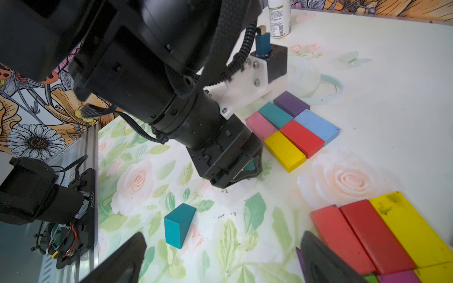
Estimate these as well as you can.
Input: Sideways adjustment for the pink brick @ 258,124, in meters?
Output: 0.062m right
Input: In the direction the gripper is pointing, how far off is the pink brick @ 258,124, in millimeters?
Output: Approx. 206mm
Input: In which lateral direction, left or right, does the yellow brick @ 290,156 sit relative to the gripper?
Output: Right
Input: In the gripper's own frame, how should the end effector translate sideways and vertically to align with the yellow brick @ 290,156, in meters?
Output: 0.098m right / 0.027m down
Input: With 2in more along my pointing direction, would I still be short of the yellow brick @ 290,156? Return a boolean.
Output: True
